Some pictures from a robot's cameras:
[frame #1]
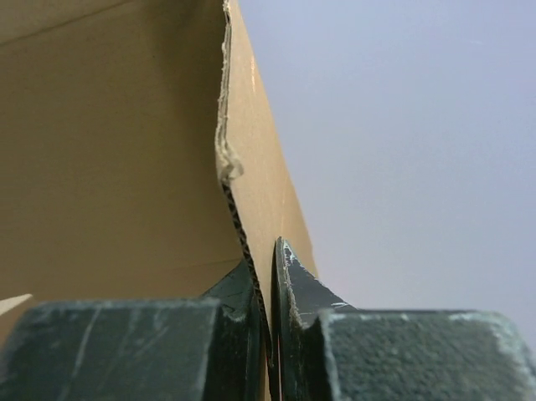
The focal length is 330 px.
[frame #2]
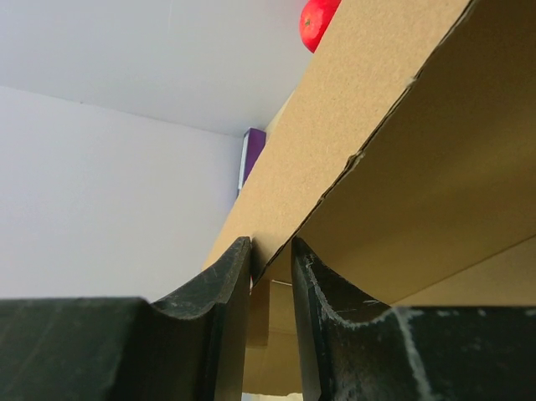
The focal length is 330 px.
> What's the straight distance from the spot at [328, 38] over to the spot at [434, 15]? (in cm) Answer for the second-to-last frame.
16.8
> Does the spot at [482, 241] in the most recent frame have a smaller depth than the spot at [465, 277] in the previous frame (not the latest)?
yes
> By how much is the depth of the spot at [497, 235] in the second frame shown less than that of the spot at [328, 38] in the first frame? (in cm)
36.4
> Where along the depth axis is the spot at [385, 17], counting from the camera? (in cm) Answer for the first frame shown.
50.9
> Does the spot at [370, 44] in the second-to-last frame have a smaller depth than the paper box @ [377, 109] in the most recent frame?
no
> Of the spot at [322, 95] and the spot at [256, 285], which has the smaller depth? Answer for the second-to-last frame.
spot at [256, 285]
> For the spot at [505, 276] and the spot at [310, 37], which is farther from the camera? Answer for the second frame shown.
spot at [310, 37]
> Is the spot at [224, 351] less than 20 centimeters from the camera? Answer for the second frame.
yes
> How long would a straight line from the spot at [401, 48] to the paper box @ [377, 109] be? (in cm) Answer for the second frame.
1.7
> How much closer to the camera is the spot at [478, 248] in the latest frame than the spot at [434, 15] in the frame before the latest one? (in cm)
25.7
